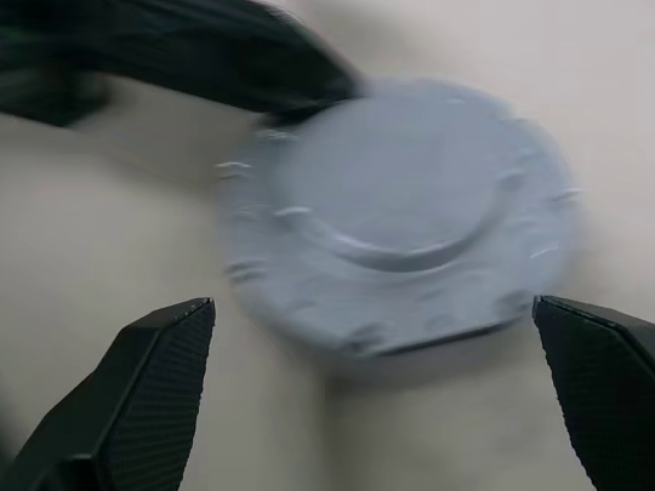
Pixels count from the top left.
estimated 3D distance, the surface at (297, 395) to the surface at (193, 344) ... 51 mm
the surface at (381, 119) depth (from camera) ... 142 mm
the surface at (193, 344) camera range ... 85 mm
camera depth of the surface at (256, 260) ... 125 mm
